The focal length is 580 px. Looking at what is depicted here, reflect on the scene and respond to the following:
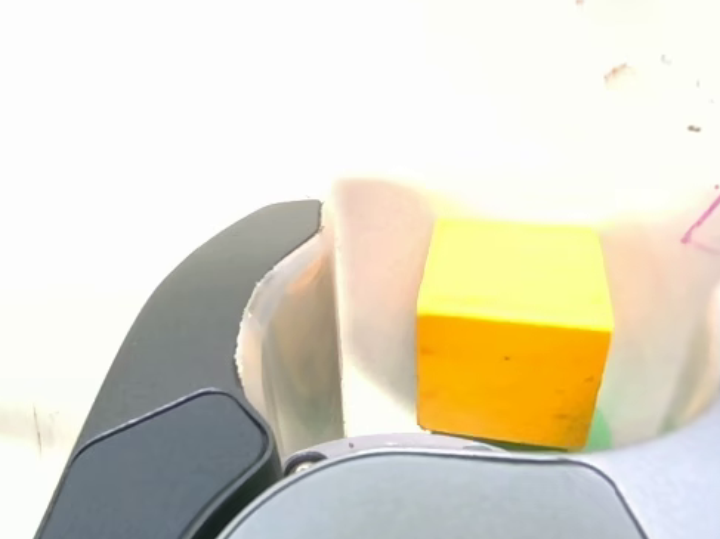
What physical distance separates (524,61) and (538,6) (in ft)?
0.038

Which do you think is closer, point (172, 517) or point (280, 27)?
point (172, 517)

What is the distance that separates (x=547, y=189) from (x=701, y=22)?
0.046 meters

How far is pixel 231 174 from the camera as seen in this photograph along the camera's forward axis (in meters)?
0.166

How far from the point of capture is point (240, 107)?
0.500ft

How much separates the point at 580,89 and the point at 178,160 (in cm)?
10.9

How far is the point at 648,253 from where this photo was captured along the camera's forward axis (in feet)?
0.494

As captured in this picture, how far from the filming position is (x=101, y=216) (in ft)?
0.611

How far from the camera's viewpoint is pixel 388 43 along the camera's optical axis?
0.135 m

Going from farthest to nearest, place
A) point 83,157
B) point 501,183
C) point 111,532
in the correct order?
point 83,157 > point 501,183 > point 111,532

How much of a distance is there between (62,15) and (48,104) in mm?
29

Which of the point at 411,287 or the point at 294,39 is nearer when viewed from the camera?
the point at 294,39

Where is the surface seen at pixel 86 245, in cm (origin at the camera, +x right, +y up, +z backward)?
(-9.5, 0.8, -19.5)

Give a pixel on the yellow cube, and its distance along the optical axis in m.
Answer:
(512,327), 0.125 m

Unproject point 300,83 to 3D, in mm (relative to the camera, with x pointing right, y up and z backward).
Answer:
(-15, 47, -145)

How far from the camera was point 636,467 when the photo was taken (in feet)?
0.194

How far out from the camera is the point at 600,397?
181 millimetres

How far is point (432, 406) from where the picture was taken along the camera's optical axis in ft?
0.465

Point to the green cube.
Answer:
(596, 431)
